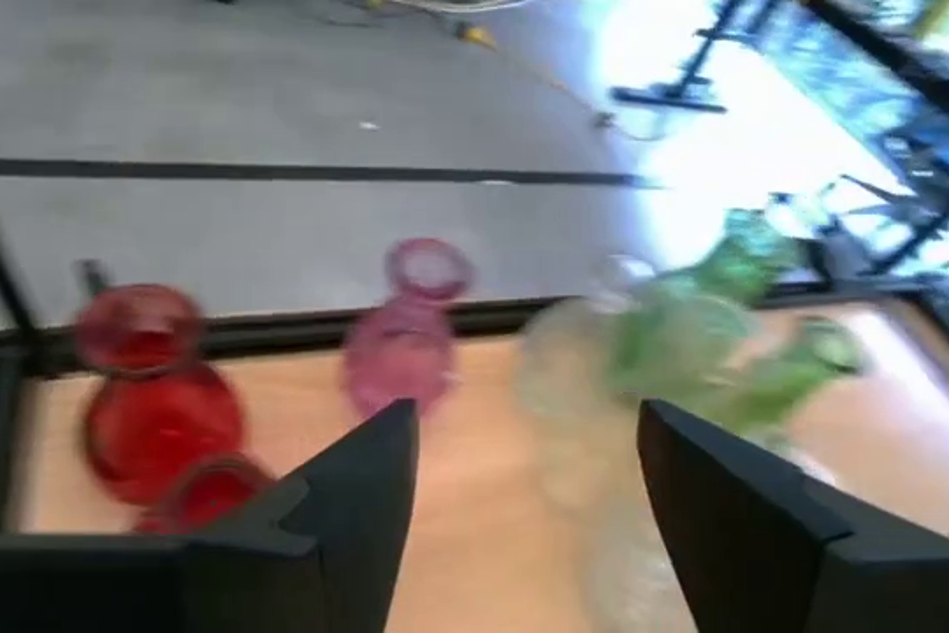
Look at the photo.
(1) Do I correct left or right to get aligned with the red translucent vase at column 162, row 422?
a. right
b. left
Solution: b
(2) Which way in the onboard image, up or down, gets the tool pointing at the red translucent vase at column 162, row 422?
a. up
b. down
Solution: b
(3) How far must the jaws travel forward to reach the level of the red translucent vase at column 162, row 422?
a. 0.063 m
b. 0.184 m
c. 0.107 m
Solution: c
